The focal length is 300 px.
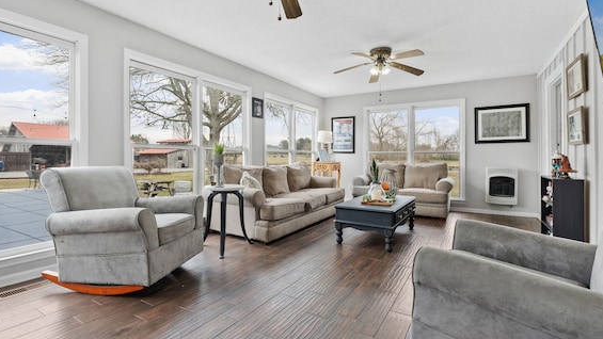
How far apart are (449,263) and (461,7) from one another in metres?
2.90

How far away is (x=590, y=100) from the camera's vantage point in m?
2.92

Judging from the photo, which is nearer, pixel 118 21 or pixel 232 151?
pixel 118 21

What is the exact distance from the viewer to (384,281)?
2441 mm

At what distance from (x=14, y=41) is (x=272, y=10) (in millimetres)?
2273

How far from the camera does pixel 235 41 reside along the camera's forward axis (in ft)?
12.6

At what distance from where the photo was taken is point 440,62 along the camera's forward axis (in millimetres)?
4596

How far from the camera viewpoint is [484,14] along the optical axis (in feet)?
10.1

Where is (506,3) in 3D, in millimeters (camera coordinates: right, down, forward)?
(1959, -1585, 2858)

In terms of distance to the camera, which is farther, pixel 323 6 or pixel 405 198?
pixel 405 198

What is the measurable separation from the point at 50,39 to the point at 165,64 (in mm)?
1115

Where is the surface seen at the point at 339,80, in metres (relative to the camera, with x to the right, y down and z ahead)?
(0.73, -1.69, 5.68)

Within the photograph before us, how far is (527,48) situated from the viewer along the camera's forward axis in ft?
13.1

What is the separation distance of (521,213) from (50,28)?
6.99m

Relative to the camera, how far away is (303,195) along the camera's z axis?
435 cm

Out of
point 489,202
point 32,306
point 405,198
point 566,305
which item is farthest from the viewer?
point 489,202

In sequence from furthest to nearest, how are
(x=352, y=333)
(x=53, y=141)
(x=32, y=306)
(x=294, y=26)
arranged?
(x=294, y=26) > (x=53, y=141) > (x=32, y=306) > (x=352, y=333)

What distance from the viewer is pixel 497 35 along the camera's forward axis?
3612mm

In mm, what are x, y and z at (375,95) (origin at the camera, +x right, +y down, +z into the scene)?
(1636, -1644, 6631)

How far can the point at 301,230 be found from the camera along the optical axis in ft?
13.5

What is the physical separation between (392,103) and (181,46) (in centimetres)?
436

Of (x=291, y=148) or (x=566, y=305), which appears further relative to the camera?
(x=291, y=148)

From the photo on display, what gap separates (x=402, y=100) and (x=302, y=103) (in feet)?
6.99
